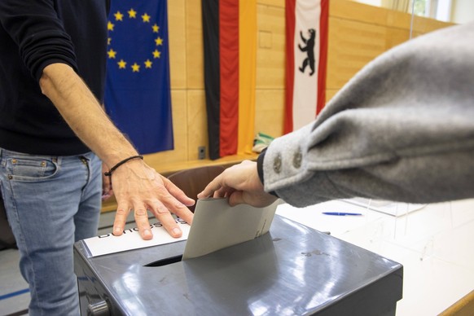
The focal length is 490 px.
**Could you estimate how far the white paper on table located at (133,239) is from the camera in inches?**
35.6

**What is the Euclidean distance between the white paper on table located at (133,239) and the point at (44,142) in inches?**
16.1

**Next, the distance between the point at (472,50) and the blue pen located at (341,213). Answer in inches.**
36.5

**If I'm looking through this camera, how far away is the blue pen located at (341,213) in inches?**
56.1

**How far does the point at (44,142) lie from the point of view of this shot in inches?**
45.5

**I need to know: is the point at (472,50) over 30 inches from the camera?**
no

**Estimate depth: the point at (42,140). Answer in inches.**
45.5

